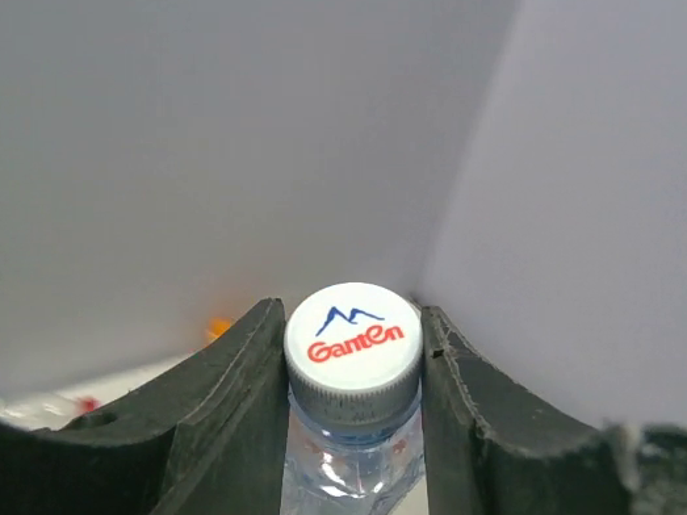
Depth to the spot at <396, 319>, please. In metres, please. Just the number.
0.120
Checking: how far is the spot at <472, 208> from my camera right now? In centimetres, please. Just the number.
103.5
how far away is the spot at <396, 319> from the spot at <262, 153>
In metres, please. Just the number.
0.666
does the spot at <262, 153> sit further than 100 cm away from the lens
no
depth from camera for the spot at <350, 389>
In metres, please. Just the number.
0.109
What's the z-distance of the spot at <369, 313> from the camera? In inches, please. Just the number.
4.8
